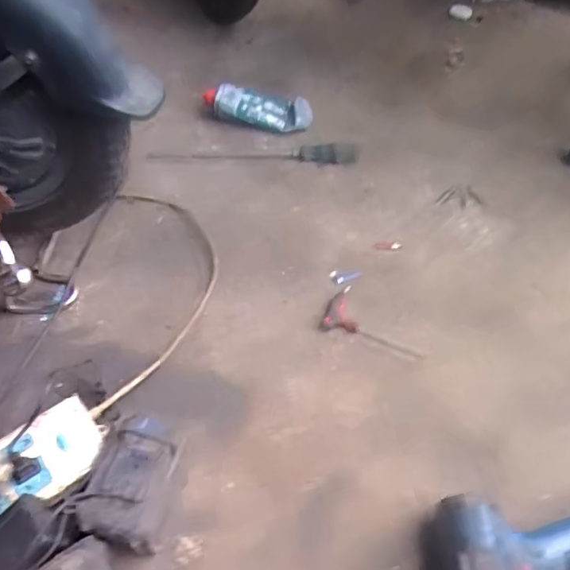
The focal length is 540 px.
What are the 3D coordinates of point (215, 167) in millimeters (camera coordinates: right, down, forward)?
(-117, -200, 917)

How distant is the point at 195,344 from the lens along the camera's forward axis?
2.201ft

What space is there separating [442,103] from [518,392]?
64.2 cm

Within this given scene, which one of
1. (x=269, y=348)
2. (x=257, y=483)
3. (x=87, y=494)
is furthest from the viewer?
(x=269, y=348)

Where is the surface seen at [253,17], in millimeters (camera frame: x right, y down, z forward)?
(-66, -552, 1106)

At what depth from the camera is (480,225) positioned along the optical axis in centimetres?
80.4

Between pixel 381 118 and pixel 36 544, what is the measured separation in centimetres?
83.7

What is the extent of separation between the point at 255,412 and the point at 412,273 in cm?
28.9

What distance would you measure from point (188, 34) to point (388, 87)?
1.813ft

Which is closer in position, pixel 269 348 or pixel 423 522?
pixel 423 522

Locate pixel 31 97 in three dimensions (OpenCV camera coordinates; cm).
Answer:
(-26.0, -19.3, 55.5)

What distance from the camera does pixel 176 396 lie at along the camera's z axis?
2.056 feet

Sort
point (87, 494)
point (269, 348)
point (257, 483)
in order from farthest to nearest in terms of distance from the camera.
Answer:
point (269, 348) > point (257, 483) > point (87, 494)

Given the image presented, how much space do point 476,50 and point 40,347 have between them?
1.01m

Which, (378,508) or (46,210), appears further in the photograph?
(46,210)

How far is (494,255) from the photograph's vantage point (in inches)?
30.32

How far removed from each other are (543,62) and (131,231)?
2.918ft

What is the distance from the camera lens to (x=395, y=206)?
84.1cm

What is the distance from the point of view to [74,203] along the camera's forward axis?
2.315 ft

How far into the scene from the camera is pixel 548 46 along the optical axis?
1102mm

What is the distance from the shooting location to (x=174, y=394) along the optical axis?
0.63m

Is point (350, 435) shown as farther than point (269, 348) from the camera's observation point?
No

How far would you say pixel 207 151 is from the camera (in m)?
0.95
